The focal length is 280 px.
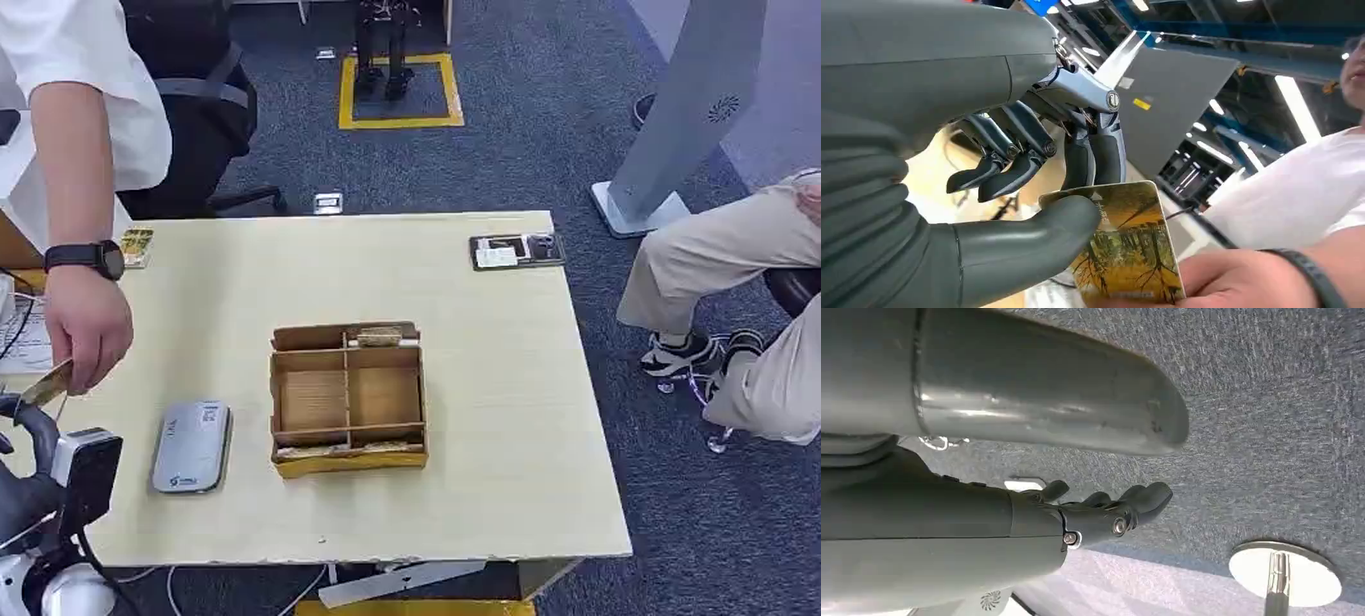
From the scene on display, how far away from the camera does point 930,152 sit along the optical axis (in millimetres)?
548
